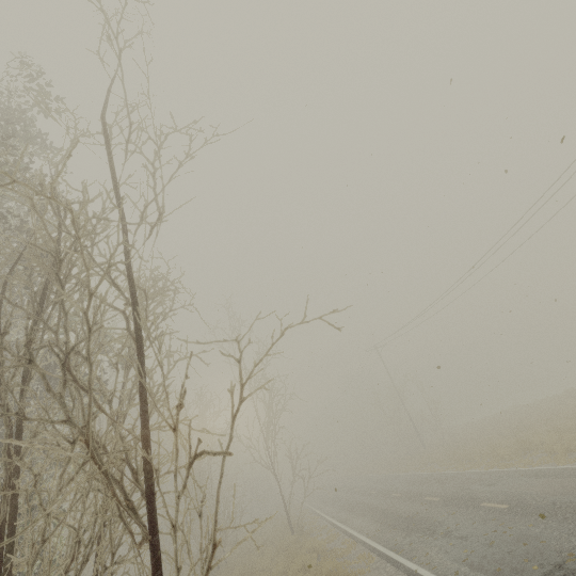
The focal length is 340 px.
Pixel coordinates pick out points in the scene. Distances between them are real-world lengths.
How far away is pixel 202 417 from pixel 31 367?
23.2m

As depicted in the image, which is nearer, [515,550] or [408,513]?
[515,550]

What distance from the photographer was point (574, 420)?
18.7 m

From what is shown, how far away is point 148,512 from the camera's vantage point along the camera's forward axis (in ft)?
11.9

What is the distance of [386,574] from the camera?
10966 mm

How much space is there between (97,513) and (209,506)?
876 inches

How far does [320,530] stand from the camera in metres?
21.3

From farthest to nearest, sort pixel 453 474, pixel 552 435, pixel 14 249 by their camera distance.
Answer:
pixel 453 474 > pixel 552 435 > pixel 14 249

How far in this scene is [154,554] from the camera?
137 inches

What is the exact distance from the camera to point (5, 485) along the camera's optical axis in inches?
153

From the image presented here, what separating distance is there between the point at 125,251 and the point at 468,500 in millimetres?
15300

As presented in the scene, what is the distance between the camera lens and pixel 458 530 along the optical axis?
36.3 ft

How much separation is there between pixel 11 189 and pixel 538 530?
12.7m

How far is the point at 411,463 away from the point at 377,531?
19.9m

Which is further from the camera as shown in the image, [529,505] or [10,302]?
[529,505]

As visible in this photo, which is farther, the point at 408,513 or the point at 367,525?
the point at 367,525

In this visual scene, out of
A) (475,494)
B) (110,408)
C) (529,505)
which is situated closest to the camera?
(110,408)

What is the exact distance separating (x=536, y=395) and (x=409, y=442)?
33.2 meters

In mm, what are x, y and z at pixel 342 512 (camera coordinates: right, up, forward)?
(3621, -14365, 22768)

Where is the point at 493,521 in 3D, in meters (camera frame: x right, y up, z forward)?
(6.23, -7.00, 10.49)

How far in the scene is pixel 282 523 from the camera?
29.1 metres

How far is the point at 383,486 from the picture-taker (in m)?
25.2
